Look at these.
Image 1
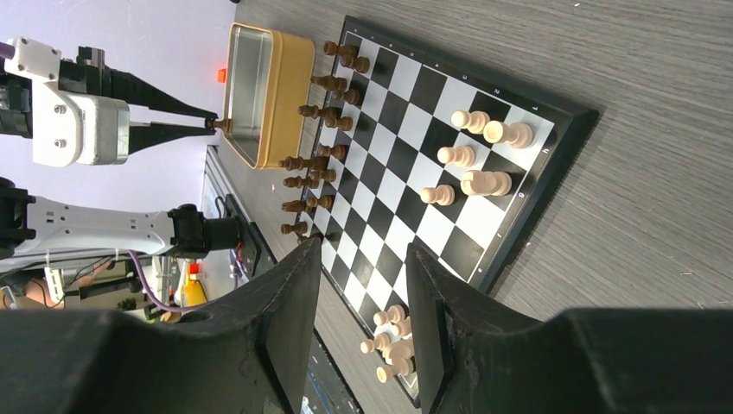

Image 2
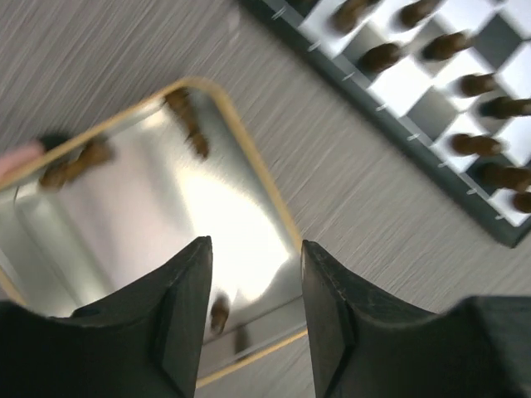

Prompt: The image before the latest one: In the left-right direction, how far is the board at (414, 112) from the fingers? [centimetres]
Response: Right: 4.2 centimeters

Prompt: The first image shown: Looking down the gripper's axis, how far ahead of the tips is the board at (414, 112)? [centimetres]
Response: 18.3 centimeters

